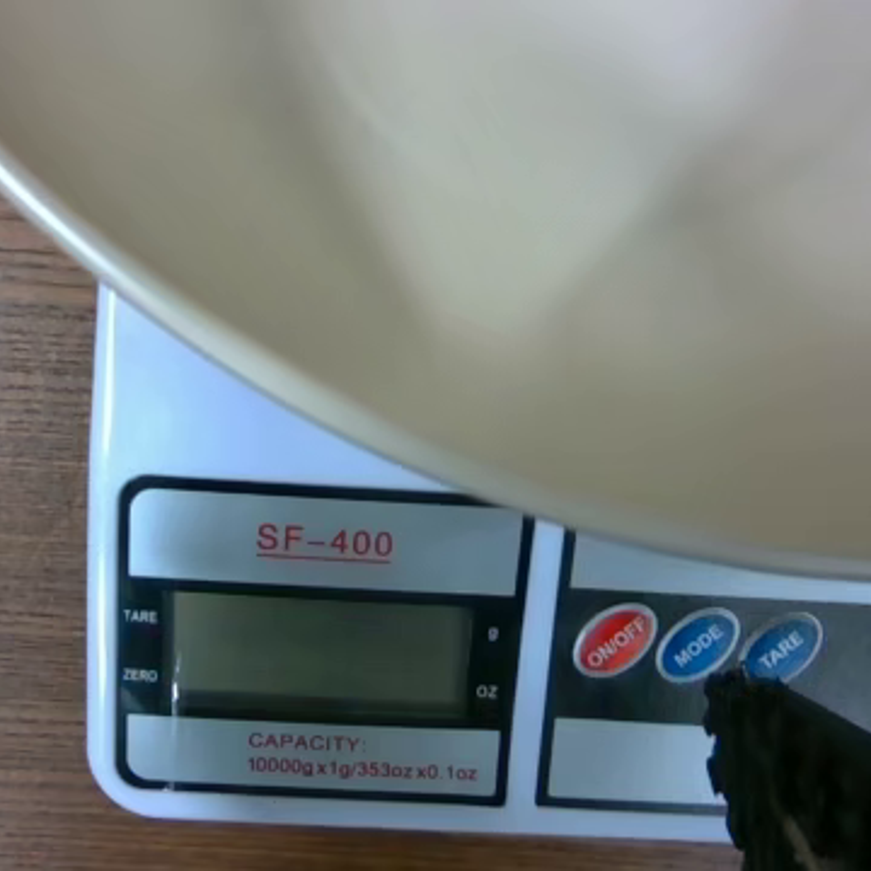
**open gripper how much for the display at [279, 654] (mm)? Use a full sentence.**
Edge to edge, the display at [279, 654] spans 20 mm.

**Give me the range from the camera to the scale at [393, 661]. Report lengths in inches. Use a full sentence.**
From where the picture was taken, the scale at [393, 661] is about 5.2 in away.

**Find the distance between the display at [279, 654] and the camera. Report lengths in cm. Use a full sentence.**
Measured from the camera, the display at [279, 654] is 13.2 cm away.

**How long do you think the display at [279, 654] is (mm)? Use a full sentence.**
End to end, the display at [279, 654] spans about 50 mm.

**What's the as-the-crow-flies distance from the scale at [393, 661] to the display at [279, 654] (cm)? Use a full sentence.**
The distance from the scale at [393, 661] to the display at [279, 654] is 1.9 cm.

